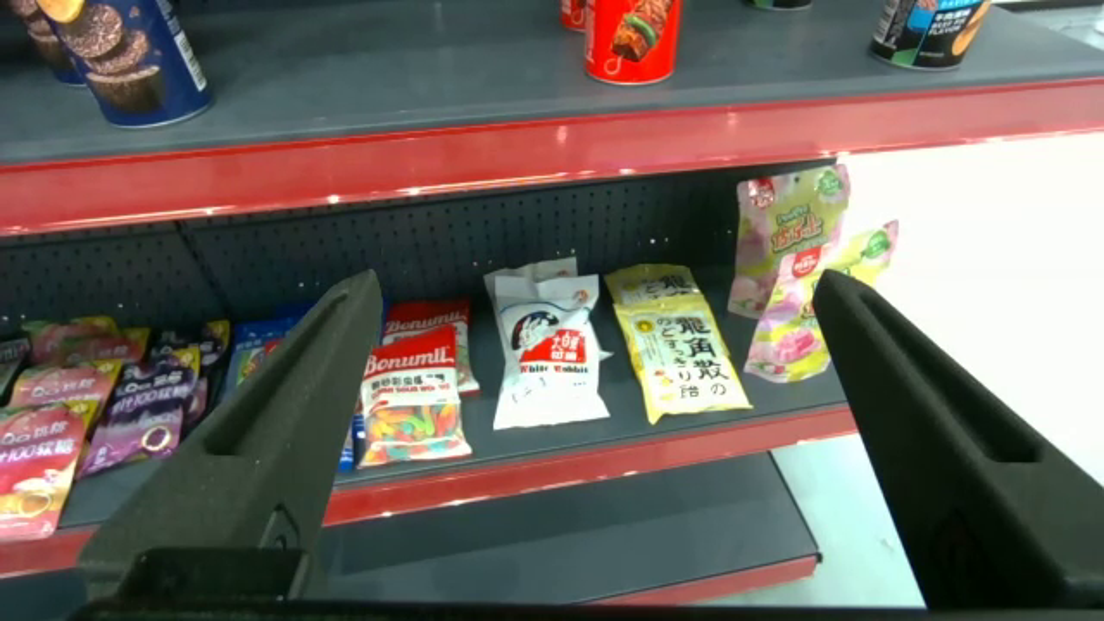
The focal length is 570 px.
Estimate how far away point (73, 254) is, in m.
0.74
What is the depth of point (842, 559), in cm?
112.6
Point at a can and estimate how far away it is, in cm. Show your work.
Pixel: (630, 25)
Edge pixels: (587, 42), (677, 42)
Apparent span = 677 - 587 = 90 px
Physical span ≈ 6.2 cm
Depth = focal length · physical span / apparent span = 570 · 6.2 / 90 = 39.3 cm
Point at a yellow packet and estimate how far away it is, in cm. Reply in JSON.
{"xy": [683, 370], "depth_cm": 75.8}
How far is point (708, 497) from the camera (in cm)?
113.0
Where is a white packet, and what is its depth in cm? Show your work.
Pixel: (542, 309)
Edge pixels: (551, 280), (551, 423)
Apparent span = 423 - 280 = 143 px
Physical span ≈ 19.8 cm
Depth = focal length · physical span / apparent span = 570 · 19.8 / 143 = 78.9 cm
